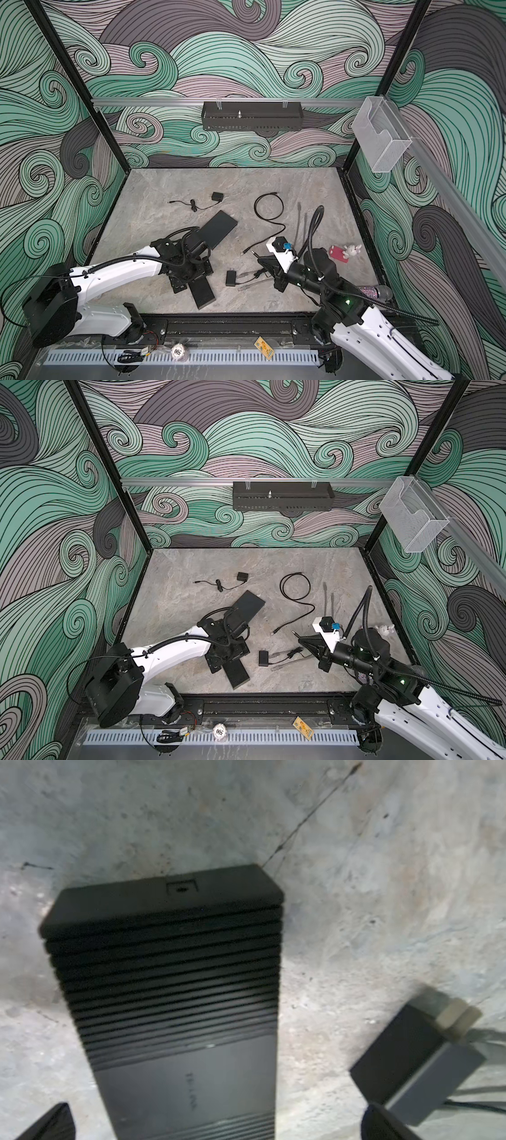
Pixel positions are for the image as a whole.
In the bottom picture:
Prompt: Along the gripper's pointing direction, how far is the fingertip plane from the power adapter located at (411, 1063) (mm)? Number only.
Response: 40

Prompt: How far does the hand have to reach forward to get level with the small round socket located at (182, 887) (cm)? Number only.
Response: 2.9

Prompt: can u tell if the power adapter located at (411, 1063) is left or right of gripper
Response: right

